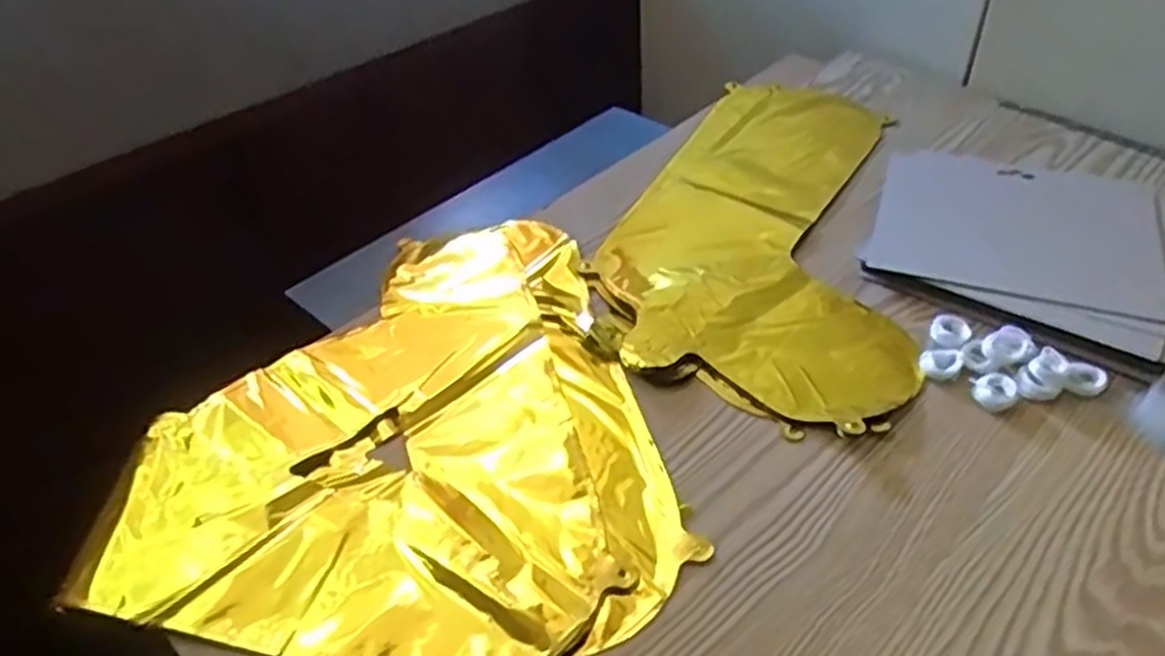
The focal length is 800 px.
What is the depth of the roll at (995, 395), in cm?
49.2
